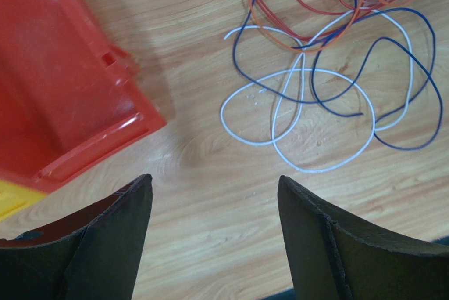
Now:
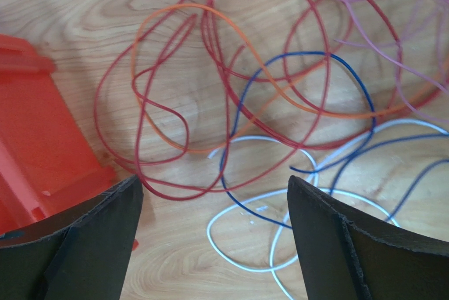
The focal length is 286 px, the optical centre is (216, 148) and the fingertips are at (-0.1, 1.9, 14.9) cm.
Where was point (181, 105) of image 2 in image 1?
[207, 2]
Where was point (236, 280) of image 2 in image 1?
[245, 158]
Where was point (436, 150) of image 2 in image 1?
[380, 33]
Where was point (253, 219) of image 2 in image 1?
[256, 100]
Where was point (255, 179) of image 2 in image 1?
[258, 66]
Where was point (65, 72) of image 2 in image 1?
out of view
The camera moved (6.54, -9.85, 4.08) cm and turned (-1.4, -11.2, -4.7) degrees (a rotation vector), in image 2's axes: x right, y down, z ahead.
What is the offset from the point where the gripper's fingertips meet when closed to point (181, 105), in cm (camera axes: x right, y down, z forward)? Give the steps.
Same point in image 1: (207, 2)
Lens distortion: small
With the camera's turn undone = (207, 2) rotated by (1.4, 11.2, 4.7) degrees = (276, -7)
Disparity in y = -7 - 105 = -112 px
Pixels from centre = -7 - 148 = -155 px
Depth = (focal length × move down - pixels from centre × move ahead) / disparity = (286 × (-9.85) - (-155) × 4.08) / (-112) = (-2817.1 - (-632.4)) / (-112) = -2184.7 / (-112) = 19.5 cm
Right of the camera = (x - centre x) × depth / focal length = (181 - 216) × 19.5 / 286 = -2.4 cm
Down from the camera = (y - centre y) × depth / focal length = (105 - 148) × 19.5 / 286 = -2.9 cm
From the fingertips = (right, down, depth) - fingertips = (-2.4, -2.9, 19.5) - (-0.1, 1.9, 14.9) = (-2.3, -4.8, 4.6) cm
Between the fingers? no
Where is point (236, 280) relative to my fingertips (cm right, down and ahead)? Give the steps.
Same point in image 1: (245, 158)
Lens distortion: small
With the camera's turn undone = (245, 158) rotated by (1.4, 11.2, 4.7) degrees = (303, 156)
Disparity in y = 156 - 280 = -124 px
Pixels from centre = 156 - 148 = 8 px
Depth = (focal length × move down - pixels from centre × move ahead) / disparity = (286 × (-9.85) - 8 × 4.08) / (-124) = (-2817.1 - 32.64) / (-124) = -2849.74 / (-124) = 23.0 cm
Right of the camera = (x - centre x) × depth / focal length = (236 - 216) × 23.0 / 286 = 1.6 cm
Down from the camera = (y - centre y) × depth / focal length = (280 - 148) × 23.0 / 286 = 10.6 cm
From the fingertips = (right, down, depth) - fingertips = (1.6, 10.6, 23.0) - (-0.1, 1.9, 14.9) = (1.7, 8.7, 8.1) cm
Between the fingers? no
